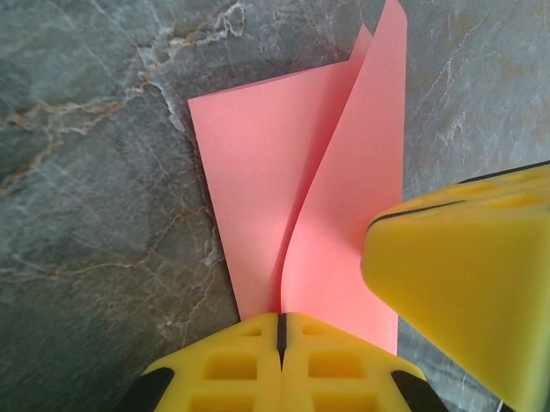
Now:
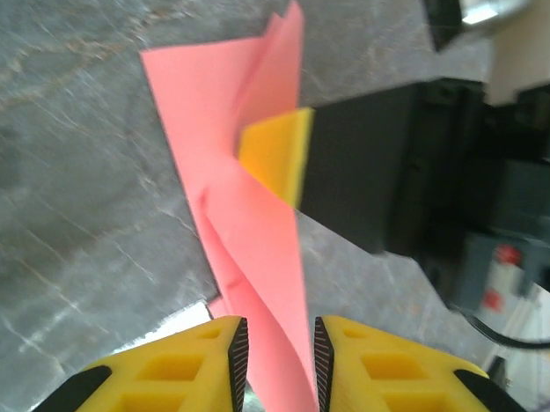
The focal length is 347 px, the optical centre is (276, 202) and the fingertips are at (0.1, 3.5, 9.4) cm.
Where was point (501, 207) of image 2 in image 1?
out of view
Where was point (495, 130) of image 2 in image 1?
out of view
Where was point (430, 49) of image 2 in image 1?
[501, 53]
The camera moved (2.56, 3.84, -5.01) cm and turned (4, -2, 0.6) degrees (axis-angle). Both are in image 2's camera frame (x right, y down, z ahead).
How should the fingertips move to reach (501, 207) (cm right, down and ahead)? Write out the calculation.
In image 1: out of view, so can't triangulate
Depth ≈ 8.8 cm
Right of the camera = (x − centre x) × depth ÷ focal length = (501 − 276) × 8.8 ÷ 347 = 5.7 cm
Down from the camera = (y − centre y) × depth ÷ focal length = (207 − 202) × 8.8 ÷ 347 = 0.1 cm
Offset = (right, down, depth) − fingertips = (5.7, 0.1, 8.8) − (0.1, 3.5, 9.4) = (5.6, -3.4, -0.6) cm
Would the fingertips close on that exact spot? no
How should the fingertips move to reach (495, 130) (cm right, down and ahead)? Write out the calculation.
In image 1: out of view, so can't triangulate
Depth ≈ 10.6 cm
Right of the camera = (x − centre x) × depth ÷ focal length = (495 − 276) × 10.6 ÷ 347 = 6.7 cm
Down from the camera = (y − centre y) × depth ÷ focal length = (130 − 202) × 10.6 ÷ 347 = -2.2 cm
Offset = (right, down, depth) − fingertips = (6.7, -2.2, 10.6) − (0.1, 3.5, 9.4) = (6.6, -5.7, 1.2) cm
Would the fingertips close on that exact spot? no
